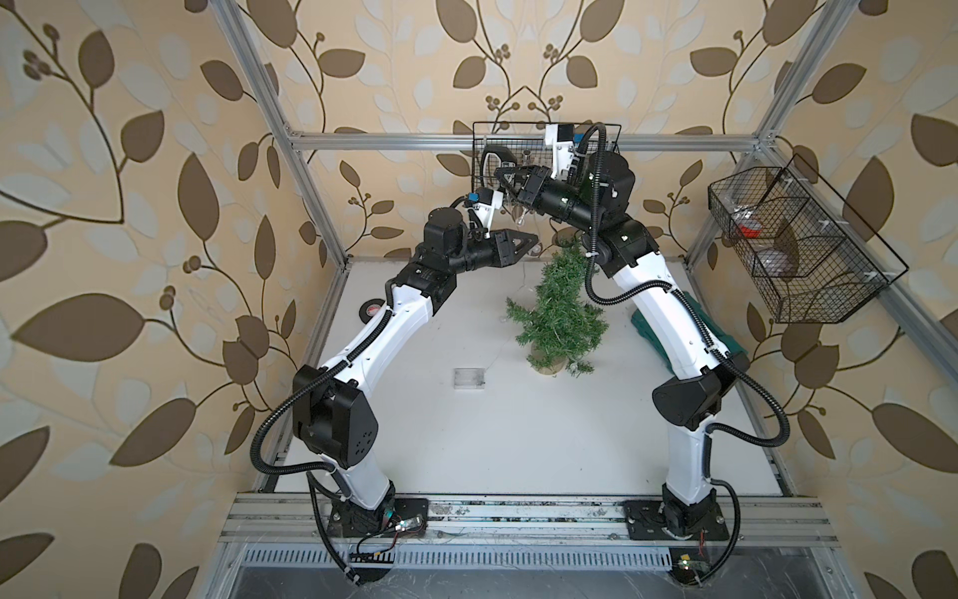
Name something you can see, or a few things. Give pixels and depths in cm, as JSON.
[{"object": "aluminium frame post", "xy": [283, 137], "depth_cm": 92.1}]
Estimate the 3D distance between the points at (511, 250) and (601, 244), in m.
0.180
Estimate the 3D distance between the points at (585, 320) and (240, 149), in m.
0.832
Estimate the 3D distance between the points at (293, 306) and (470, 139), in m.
0.653
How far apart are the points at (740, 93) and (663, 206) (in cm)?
33.0
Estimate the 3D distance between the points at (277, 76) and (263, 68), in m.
0.029
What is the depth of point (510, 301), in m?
0.912
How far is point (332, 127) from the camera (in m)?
0.930
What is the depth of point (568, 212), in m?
0.593
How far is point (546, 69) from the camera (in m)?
0.824
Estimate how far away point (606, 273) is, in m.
0.557
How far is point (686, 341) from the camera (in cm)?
50.1
